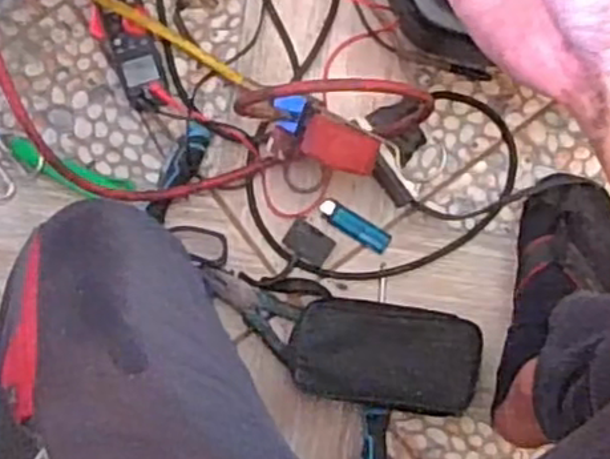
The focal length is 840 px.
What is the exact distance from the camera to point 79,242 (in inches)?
26.42

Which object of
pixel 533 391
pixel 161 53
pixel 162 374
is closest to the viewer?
pixel 162 374

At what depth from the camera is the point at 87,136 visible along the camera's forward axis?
0.89 metres

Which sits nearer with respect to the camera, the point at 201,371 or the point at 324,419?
the point at 201,371

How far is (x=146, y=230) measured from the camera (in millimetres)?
720

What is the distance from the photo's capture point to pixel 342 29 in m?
0.89

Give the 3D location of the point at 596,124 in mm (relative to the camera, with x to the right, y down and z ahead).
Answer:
(119, -43, 344)

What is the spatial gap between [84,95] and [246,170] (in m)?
0.19

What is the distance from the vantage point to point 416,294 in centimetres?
88.0

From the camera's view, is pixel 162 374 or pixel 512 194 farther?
pixel 512 194

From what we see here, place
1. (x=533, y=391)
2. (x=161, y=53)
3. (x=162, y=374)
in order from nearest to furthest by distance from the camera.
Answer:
1. (x=162, y=374)
2. (x=533, y=391)
3. (x=161, y=53)

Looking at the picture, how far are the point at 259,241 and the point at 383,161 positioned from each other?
156mm

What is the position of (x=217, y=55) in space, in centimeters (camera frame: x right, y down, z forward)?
(-9.4, -18.6, 89.3)

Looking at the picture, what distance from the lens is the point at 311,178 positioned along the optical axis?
881mm

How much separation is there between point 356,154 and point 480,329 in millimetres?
231

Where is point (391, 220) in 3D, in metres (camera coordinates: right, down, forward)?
(0.091, -0.010, 0.884)

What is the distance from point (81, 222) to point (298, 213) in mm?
260

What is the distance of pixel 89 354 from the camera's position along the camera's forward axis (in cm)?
61.4

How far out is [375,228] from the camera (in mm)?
879

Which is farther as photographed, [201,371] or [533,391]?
[533,391]

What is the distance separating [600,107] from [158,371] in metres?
0.39

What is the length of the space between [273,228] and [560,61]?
22.47 inches

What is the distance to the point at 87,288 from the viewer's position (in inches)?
25.35
